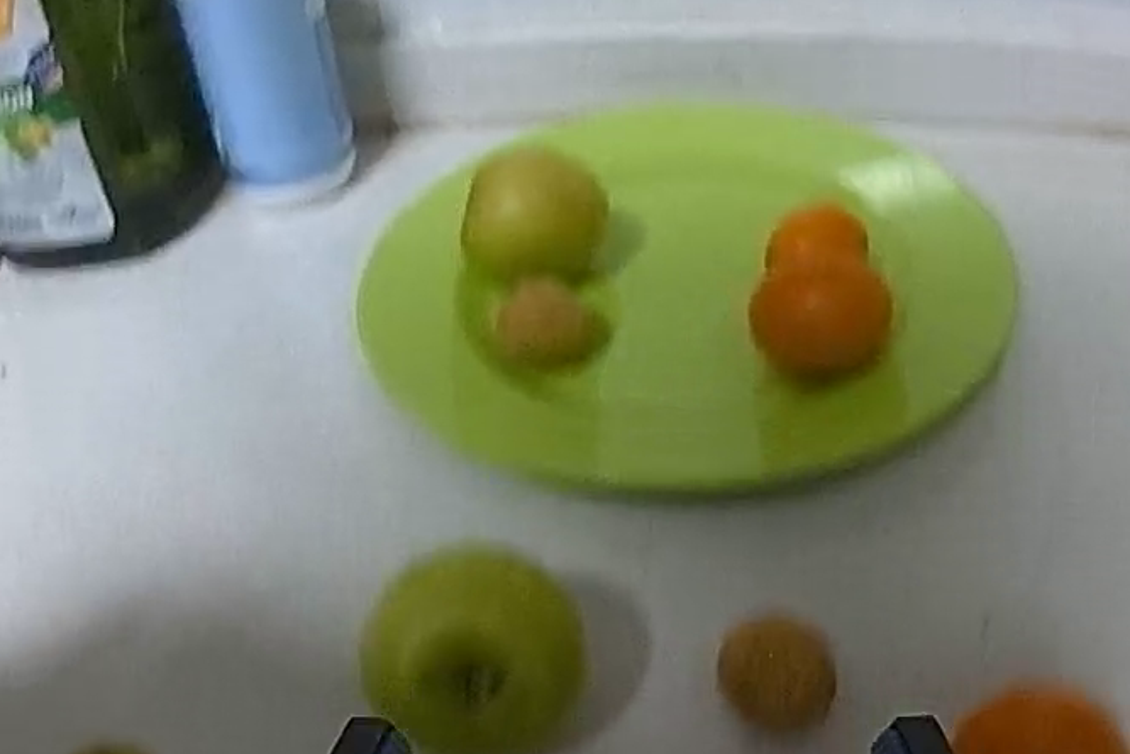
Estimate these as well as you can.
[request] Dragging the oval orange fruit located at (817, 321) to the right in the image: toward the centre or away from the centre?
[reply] away from the centre
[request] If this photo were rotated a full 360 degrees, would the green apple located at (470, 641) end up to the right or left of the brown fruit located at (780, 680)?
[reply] left
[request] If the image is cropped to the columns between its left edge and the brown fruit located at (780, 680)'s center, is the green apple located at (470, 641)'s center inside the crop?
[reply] yes
